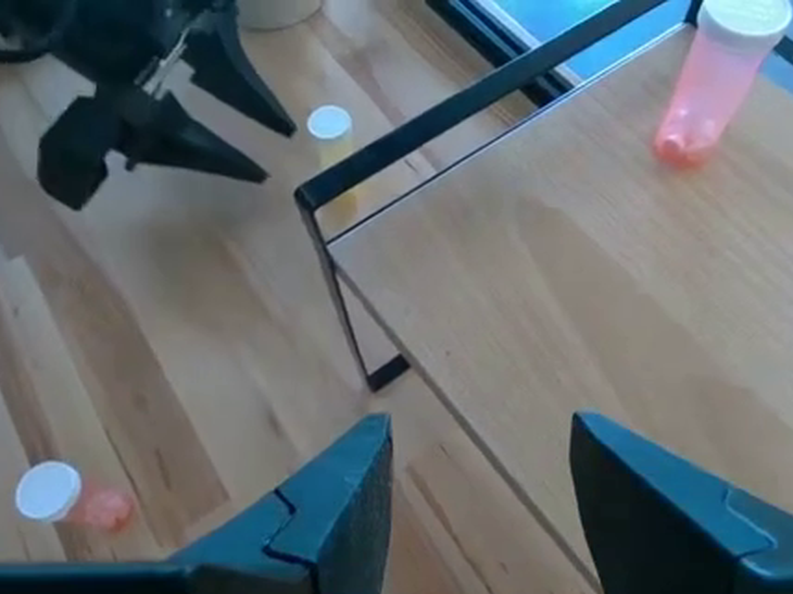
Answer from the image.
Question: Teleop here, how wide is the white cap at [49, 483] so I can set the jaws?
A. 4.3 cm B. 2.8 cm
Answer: B

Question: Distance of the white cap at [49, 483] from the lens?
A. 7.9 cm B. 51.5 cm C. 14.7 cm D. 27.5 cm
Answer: D

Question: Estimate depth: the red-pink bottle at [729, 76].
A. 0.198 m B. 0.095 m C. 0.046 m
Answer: A

